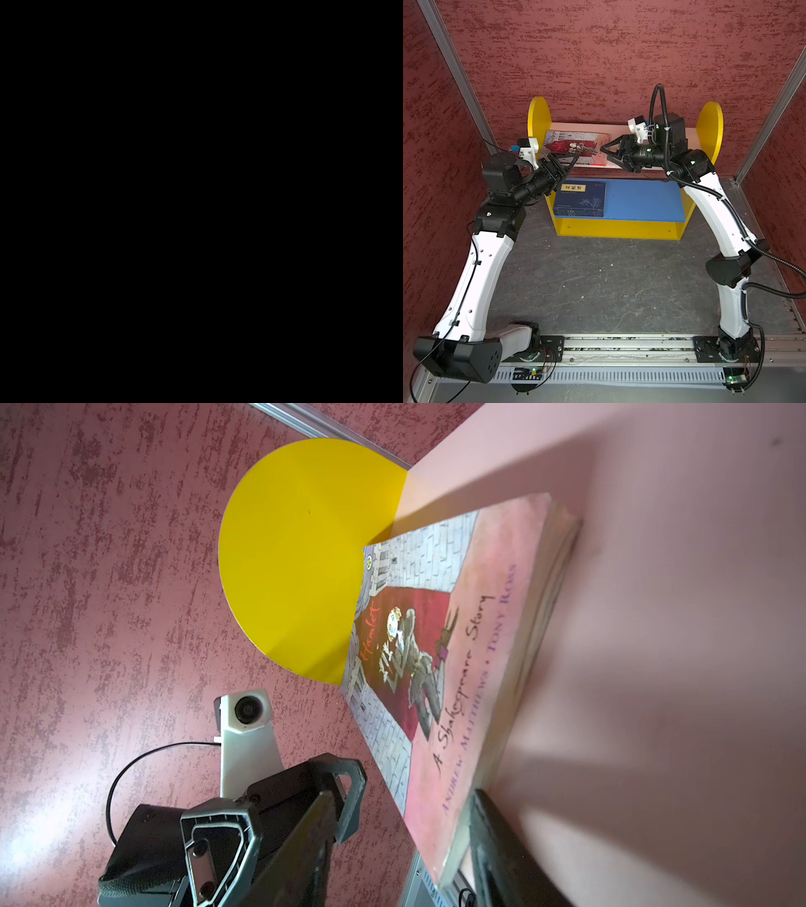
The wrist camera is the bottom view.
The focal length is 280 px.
For the TCP to aim directly at the pink-and-dark-red book seen at (x=458, y=664), the required in-plane correction is 2.6 cm right and 2.9 cm up.
Projected onto the approach axis, the distance from the fingertips to the pink-and-dark-red book seen at (x=458, y=664) comes to 3.9 cm.
